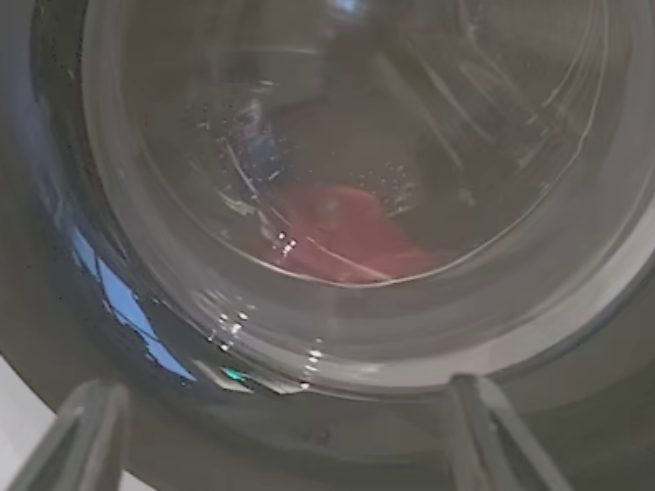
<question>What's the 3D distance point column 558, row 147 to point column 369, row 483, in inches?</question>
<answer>8.9in</answer>
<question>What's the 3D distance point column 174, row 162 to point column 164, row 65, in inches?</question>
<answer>2.2in</answer>
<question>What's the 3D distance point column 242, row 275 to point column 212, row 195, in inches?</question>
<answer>2.1in</answer>
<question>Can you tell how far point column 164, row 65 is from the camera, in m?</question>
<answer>0.437m</answer>
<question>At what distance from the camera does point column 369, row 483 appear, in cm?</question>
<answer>49.0cm</answer>
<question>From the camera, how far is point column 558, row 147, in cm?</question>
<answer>45.2cm</answer>
